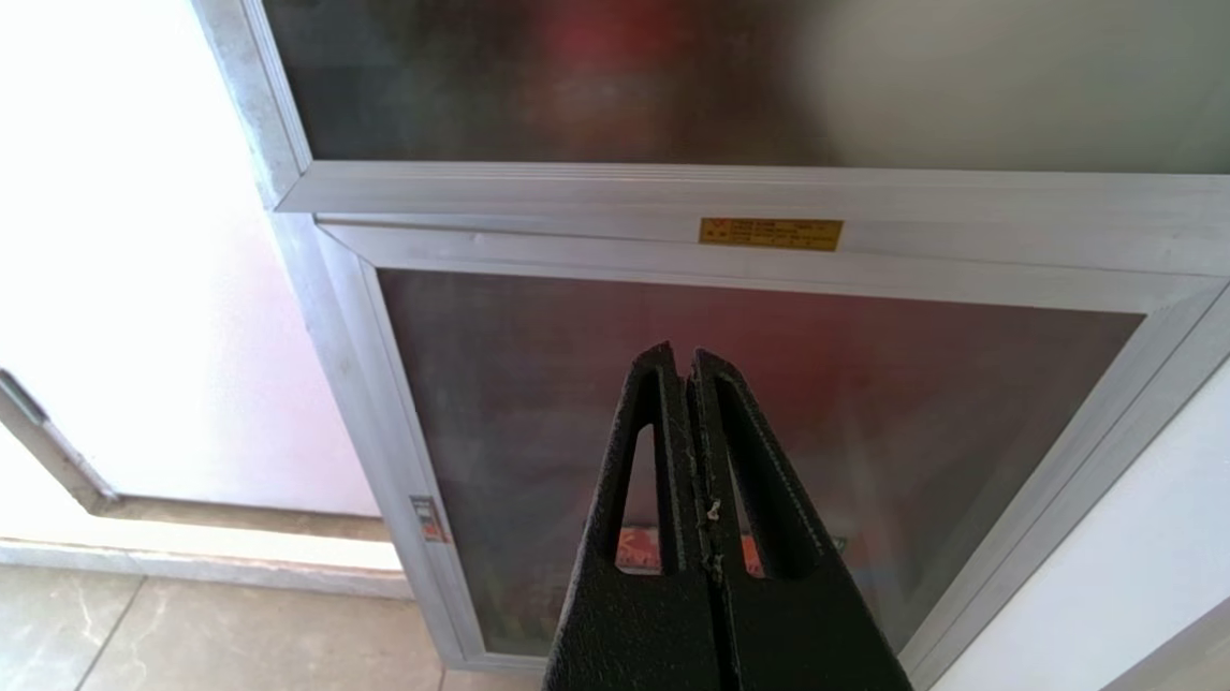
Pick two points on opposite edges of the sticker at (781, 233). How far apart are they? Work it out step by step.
True size ≈ 8.9 cm
Opposite edges: (700, 231), (840, 235)
Size in pixels = √((840 − 700)² + (235 − 231)²) = 140 px
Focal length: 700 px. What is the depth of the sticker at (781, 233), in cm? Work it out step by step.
Depth = focal length × true size / size in pixels = 700 × 8.9 / 140 = 44.5 cm
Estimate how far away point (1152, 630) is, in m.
0.539
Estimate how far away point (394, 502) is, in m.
0.726
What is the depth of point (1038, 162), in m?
0.402
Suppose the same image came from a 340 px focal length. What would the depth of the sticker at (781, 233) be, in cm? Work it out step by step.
Depth = focal length × true size / size in pixels = 340 × 8.9 / 140 = 21.6 cm
